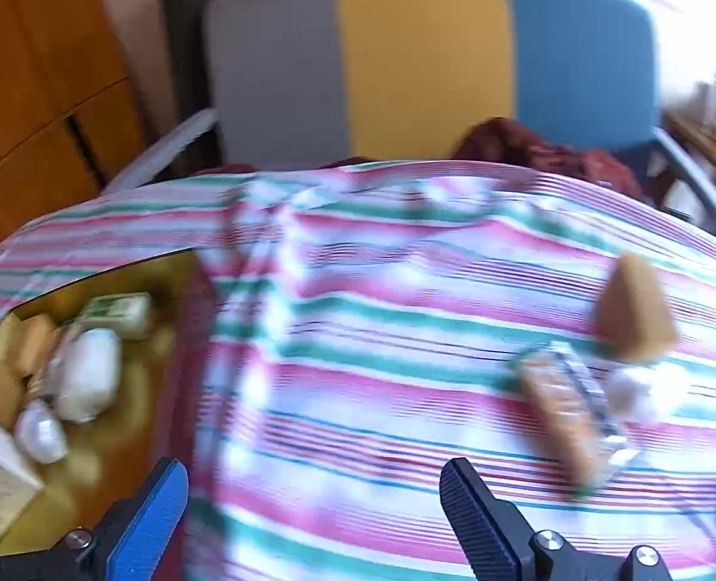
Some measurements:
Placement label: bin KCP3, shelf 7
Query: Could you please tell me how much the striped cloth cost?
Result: I'm afraid the photo can't tell me what the cloth cost.
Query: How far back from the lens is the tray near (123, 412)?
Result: 9.7 in.
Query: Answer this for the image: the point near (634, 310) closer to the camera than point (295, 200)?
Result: Yes.
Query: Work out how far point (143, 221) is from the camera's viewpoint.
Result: 18.3 in.
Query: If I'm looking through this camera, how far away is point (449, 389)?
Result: 9.6 in.
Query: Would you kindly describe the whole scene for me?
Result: A striped cloth in pink, green and white covers a surface, with a few small items on the right and an open container holding several more on the left. Behind it is a chair or seat back with grey, yellow and blue panels. Two dark gripper fingers reach in from the bottom edge, and the picture is a little blurry.
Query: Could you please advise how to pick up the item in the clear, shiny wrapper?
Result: Grip it gently by its sides.
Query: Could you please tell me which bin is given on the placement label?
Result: The label gives the bin as KCP3.
